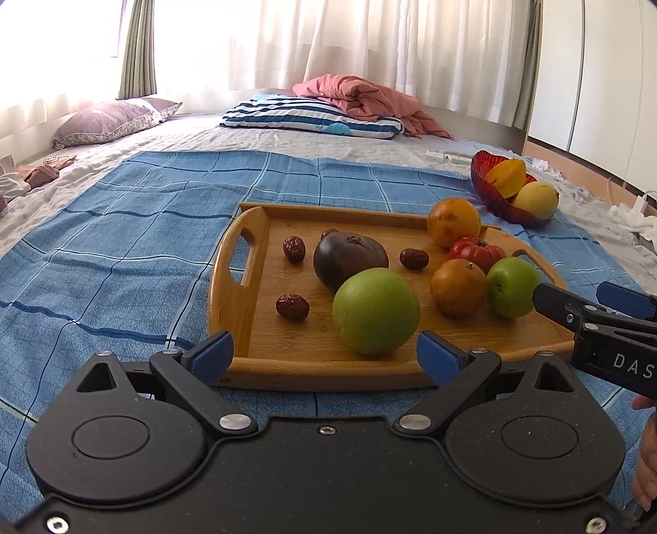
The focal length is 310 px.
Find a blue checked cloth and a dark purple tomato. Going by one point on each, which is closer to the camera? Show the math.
Blue checked cloth: pixel (123, 230), depth ≈ 33.5 cm
Dark purple tomato: pixel (349, 257), depth ≈ 24.7 cm
Comparison: 24.7 < 33.5
Closer to the camera: dark purple tomato
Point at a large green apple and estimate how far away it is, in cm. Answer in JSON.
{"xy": [376, 310], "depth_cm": 19.0}
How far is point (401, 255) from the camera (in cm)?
31.3
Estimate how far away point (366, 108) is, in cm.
106.5
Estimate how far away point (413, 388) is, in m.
0.194
